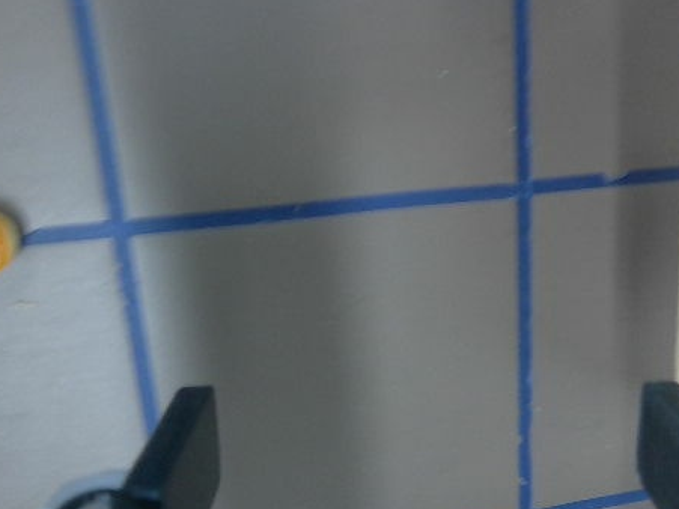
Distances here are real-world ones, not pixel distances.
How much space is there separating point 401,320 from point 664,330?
0.19m

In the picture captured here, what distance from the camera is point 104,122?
0.38 metres

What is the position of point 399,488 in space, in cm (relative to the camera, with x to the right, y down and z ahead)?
(4.0, 15.7, 47.5)

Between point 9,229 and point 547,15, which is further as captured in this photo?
point 547,15

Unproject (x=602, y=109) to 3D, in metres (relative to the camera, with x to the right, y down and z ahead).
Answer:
(0.161, -0.089, 0.421)

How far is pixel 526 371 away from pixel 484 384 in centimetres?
3.0

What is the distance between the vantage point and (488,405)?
1.534ft

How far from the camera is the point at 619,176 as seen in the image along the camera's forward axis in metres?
0.44

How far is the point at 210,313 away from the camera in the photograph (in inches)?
16.53

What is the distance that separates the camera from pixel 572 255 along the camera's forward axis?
44.6cm

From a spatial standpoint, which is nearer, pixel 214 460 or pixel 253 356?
pixel 214 460

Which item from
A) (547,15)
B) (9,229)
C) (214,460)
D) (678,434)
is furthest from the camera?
(547,15)

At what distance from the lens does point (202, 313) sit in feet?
1.38

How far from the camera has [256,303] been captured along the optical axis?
0.42 meters

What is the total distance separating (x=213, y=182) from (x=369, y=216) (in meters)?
0.09

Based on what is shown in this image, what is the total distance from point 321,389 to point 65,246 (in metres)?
0.17

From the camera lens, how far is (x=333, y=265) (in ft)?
1.39

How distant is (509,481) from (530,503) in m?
0.03

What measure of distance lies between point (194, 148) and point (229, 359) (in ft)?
0.42

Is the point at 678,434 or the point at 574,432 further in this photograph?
the point at 574,432

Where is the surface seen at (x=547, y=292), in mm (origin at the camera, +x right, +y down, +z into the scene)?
(135, 25, 451)

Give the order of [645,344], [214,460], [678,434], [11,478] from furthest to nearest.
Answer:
[645,344] > [11,478] > [214,460] > [678,434]

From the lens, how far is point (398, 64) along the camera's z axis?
0.40 metres
